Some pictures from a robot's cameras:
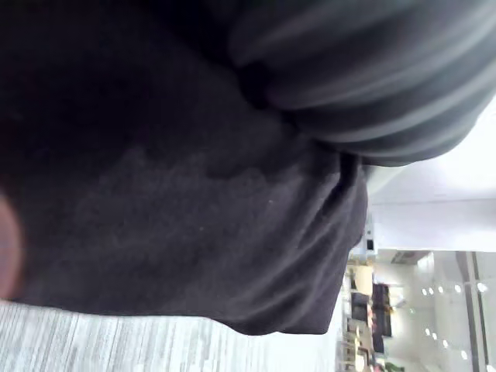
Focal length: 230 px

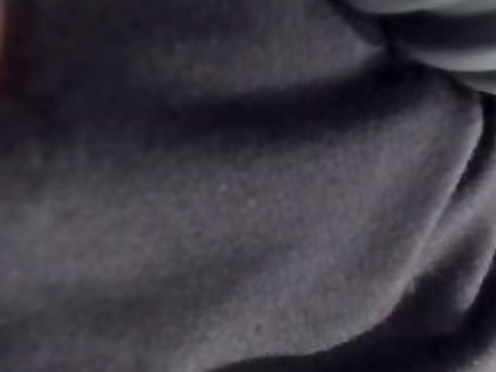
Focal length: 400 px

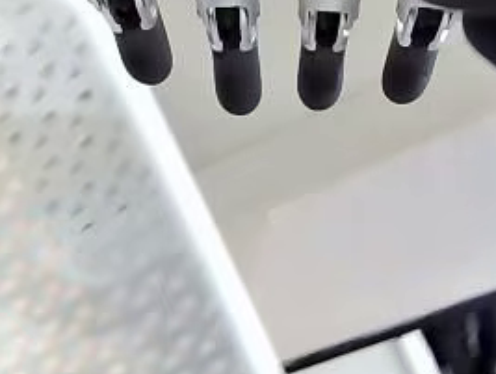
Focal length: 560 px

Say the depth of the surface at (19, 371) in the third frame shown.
approximately 8.0 in
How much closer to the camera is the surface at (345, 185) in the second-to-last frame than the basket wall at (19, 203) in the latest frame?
4.8 in
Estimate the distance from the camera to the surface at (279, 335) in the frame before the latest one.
approximately 3.1 in
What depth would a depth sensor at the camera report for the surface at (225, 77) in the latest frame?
approximately 6.7 in
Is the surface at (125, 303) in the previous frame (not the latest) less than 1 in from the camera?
no
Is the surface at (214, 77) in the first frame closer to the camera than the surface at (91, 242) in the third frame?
yes
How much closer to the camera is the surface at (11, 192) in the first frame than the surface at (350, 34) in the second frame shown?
1.0 in
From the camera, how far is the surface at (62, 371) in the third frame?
approximately 7.9 in
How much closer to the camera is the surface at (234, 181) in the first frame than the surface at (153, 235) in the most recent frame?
4.9 in
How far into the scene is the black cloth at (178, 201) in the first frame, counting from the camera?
approximately 2.3 in
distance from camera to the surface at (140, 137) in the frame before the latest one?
approximately 2.5 in
